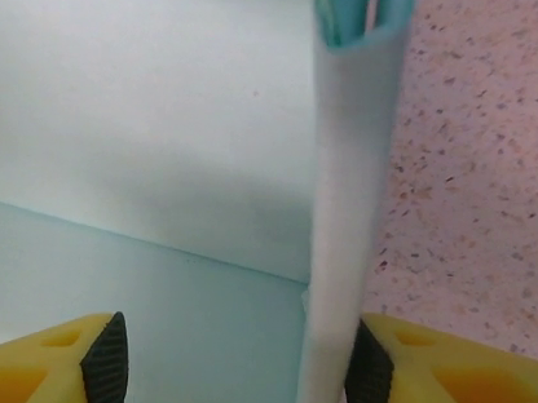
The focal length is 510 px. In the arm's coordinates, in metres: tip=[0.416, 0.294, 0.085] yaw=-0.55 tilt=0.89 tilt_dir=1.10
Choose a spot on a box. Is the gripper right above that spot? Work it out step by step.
Box: pixel (105, 80)
Going straight down, the gripper lands at: (253, 353)
Error right in the image: about -0.027 m
Error up in the image: about 0.054 m
Image right, in the arm's axes = (cos(yaw), sin(yaw)) = (cos(-0.55), sin(-0.55)) = (0.853, -0.523)
Image up, in the arm's axes = (-sin(yaw), cos(yaw)) = (0.523, 0.853)
Move = error right * image right + error up * image up = -0.027 * (0.853, -0.523) + 0.054 * (0.523, 0.853) = (0.005, 0.060) m
Goal = tip + move = (0.416, 0.294) + (0.005, 0.060) = (0.421, 0.354) m
Length of the move = sqrt(0.005^2 + 0.060^2) = 0.060 m
Lined up (within 0.02 m)? 0.060 >= 0.02, so no
